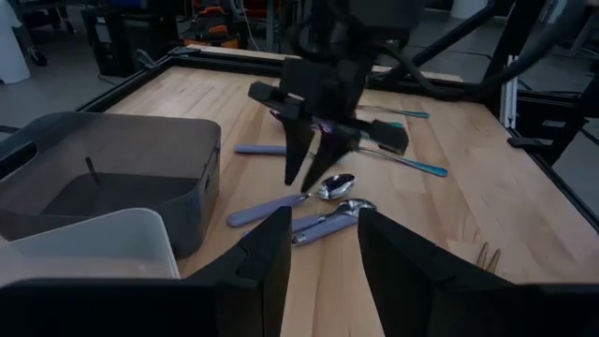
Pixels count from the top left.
Exercise: find the lateral displacement from the fingertips to the handle seen at column 240, row 218.
Answer: 7.9 cm left
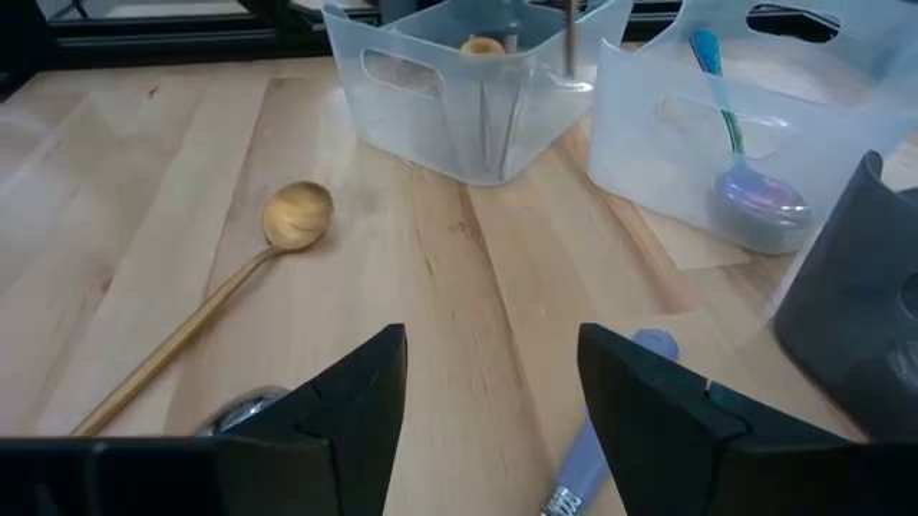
Exercise: find the lateral displacement from the fingertips to the gold spoon seen at column 297, row 209.
Answer: 9.1 cm left
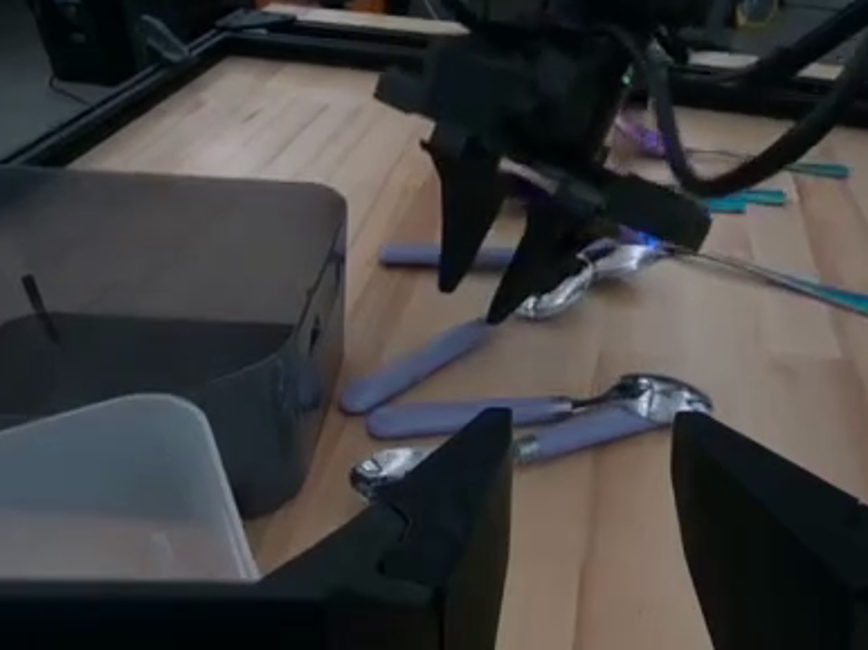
Exercise: find the lateral displacement from the fingertips to the handle seen at column 392, row 381.
Answer: 8.1 cm left
